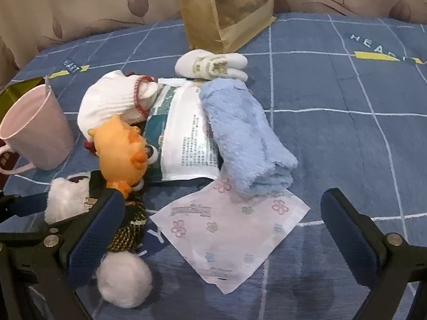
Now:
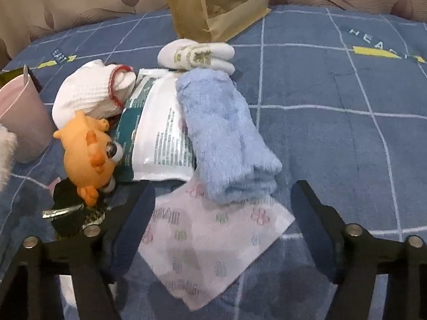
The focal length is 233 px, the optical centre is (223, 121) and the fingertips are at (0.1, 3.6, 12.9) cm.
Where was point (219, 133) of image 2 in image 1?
[244, 135]
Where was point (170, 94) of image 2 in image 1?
[193, 102]
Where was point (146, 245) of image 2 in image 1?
[179, 238]
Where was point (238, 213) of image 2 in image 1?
[261, 205]
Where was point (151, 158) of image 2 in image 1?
[179, 160]
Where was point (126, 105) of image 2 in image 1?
[150, 113]
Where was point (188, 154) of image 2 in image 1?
[213, 155]
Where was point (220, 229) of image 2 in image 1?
[246, 220]
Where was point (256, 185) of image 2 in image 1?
[276, 180]
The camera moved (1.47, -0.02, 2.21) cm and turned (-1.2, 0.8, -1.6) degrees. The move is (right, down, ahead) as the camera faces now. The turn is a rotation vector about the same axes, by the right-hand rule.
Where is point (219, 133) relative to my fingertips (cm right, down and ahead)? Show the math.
In image 1: (244, 135)
Lens distortion: small
Corrected for the turn = (244, 135) rotated by (1.2, -0.8, 1.6) degrees = (240, 131)
Parallax in x = 240 - 219 = 21 px
Pixels from centre = 240 - 223 = 17 px
Depth = (focal length · move right - pixels from centre · move ahead) / parallax = (233 · 1.47 - 17 · 2.21) / 21 = (342.51 - 37.57) / 21 = 304.94 / 21 = 14.5 cm
Right of the camera = (x - centre x) · depth / focal length = (219 - 223) · 14.5 / 233 = -0.2 cm
Down from the camera = (y - centre y) · depth / focal length = (133 - 121) · 14.5 / 233 = 0.7 cm
Offset = (right, down, depth) - fingertips = (-0.2, 0.7, 14.5) - (0.1, 3.6, 12.9) = (-0.3, -2.9, 1.6) cm
Is that point where the fingertips would close? no
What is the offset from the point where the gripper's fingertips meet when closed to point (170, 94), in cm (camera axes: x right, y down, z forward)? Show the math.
In image 1: (193, 102)
Lens distortion: small
Corrected for the turn = (193, 102) rotated by (1.2, -0.8, 1.6) degrees = (190, 96)
Parallax in x = 190 - 170 = 20 px
Pixels from centre = 190 - 223 = -33 px
Depth = (focal length · move right - pixels from centre · move ahead) / parallax = (233 · 1.47 - (-33) · 2.21) / 20 = (342.51 - (-72.93)) / 20 = 415.44 / 20 = 20.8 cm
Right of the camera = (x - centre x) · depth / focal length = (170 - 223) · 20.8 / 233 = -4.7 cm
Down from the camera = (y - centre y) · depth / focal length = (94 - 121) · 20.8 / 233 = -2.4 cm
Offset = (right, down, depth) - fingertips = (-4.7, -2.4, 20.8) - (0.1, 3.6, 12.9) = (-4.8, -6.0, 7.9) cm
Is that point where the fingertips would close? no
